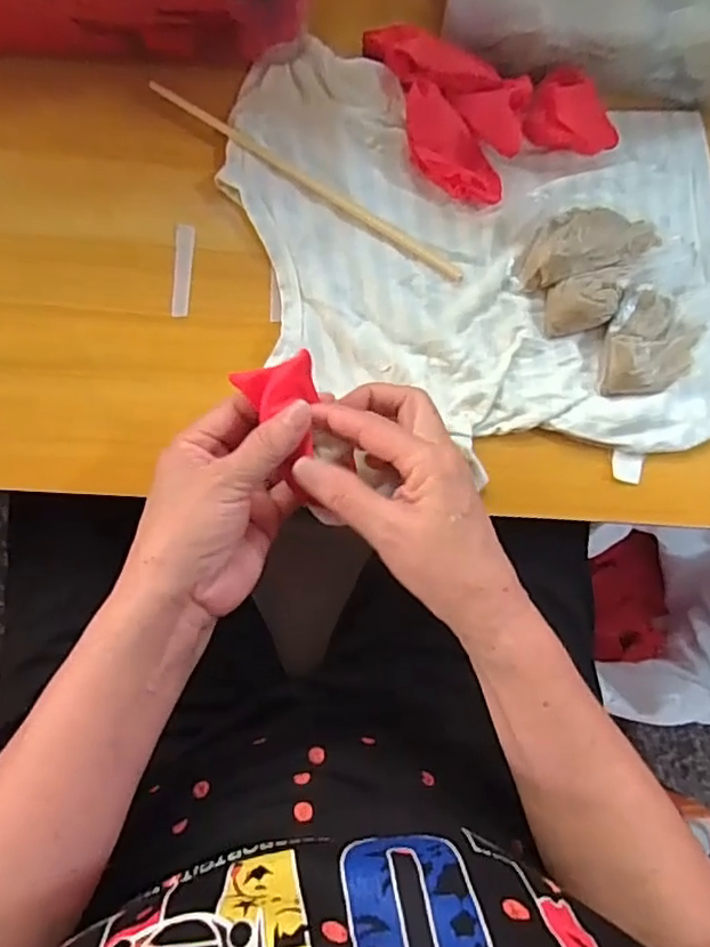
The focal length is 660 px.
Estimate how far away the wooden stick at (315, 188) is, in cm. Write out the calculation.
Edge pixels: (148, 86), (463, 278)
Physical size ≈ 23.3 cm
Apparent size = √((463 − 148)² + (278 − 86)²) = 369 px
Depth = focal length × physical size ÷ apparent size = 660 × 23.3 ÷ 369 = 41.7 cm
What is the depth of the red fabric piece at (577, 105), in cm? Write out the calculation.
Edge pixels: (523, 130), (617, 131)
Physical size ≈ 6.0 cm
Apparent size = √((617 − 523)² + (131 − 130)²) = 94 px
Depth = focal length × physical size ÷ apparent size = 660 × 6.0 ÷ 94 = 42.1 cm
